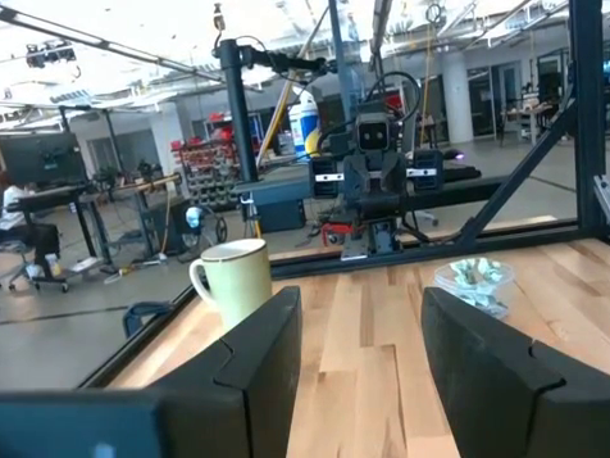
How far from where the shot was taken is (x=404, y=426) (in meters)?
0.349

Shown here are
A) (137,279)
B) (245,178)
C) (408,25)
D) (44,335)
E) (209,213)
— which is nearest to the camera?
(245,178)

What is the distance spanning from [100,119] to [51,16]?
0.941m

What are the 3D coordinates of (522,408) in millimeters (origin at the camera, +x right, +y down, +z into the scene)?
(32, 27, 60)

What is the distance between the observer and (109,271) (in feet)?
11.506

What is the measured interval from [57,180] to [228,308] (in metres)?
3.651

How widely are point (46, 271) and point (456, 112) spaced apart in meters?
3.979

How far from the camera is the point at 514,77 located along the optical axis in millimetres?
4011

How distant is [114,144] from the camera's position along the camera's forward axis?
4.234 metres

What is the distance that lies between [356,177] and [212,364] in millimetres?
576

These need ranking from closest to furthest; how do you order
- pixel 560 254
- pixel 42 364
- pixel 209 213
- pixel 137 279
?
pixel 560 254 → pixel 42 364 → pixel 137 279 → pixel 209 213

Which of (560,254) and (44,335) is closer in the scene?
(560,254)

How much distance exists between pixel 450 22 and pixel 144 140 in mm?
3266

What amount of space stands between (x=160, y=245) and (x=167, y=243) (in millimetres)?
79

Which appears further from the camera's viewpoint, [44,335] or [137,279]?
[137,279]

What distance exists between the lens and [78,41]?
13.002 feet

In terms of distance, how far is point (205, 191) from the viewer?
3.742m

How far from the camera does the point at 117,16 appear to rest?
396.4cm

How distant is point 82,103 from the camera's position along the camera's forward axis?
4.296m

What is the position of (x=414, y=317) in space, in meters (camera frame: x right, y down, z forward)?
(0.138, 0.111, 0.516)

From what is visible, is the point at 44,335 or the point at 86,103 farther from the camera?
the point at 86,103

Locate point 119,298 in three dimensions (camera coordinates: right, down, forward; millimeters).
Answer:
(-1268, 476, 2902)

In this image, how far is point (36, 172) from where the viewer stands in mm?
3471
